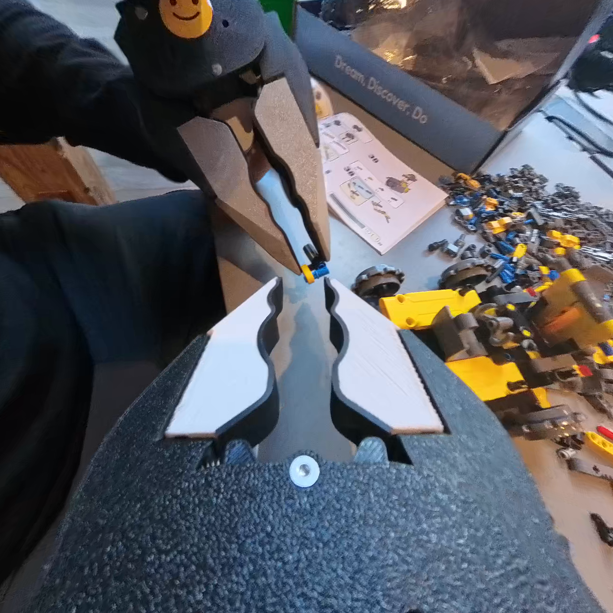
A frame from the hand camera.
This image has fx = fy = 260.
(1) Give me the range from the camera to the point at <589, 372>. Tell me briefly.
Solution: It's about 17.9 cm away.
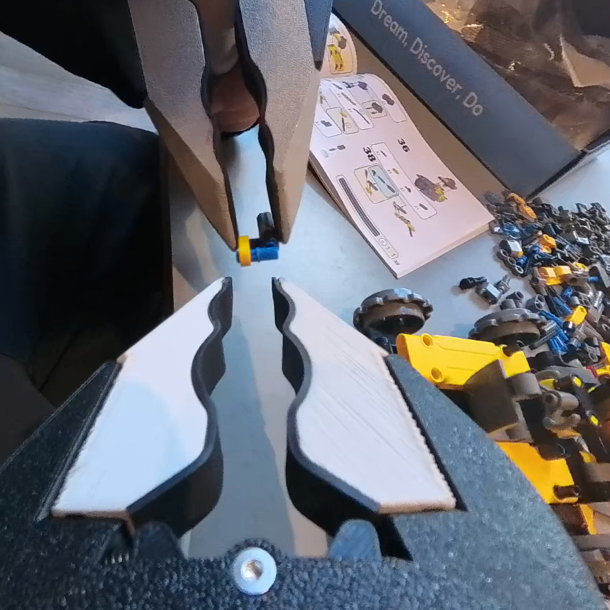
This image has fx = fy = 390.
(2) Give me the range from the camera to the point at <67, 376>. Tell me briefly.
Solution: It's about 29.9 cm away.
